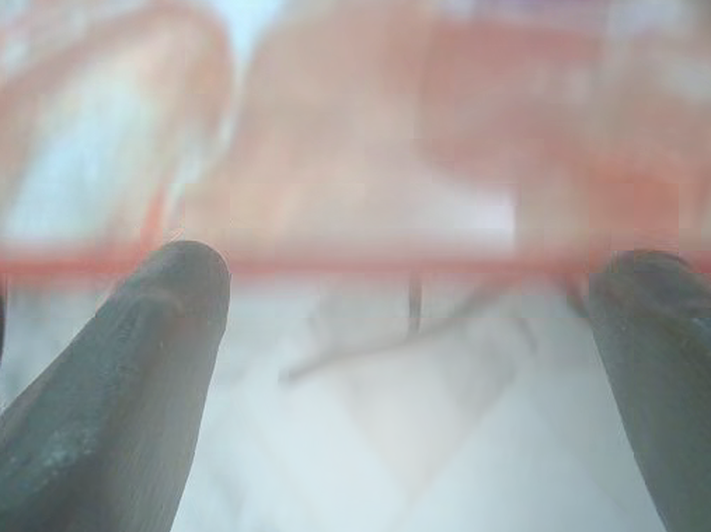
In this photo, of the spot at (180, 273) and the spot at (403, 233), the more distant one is the spot at (403, 233).
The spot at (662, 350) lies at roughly 7.6 cm from the camera.
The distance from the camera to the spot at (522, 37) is 15.4 cm.
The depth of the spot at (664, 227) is 12.1 cm.
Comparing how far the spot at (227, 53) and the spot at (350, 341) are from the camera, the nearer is the spot at (227, 53).
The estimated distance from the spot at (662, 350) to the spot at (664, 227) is 5.5 cm.
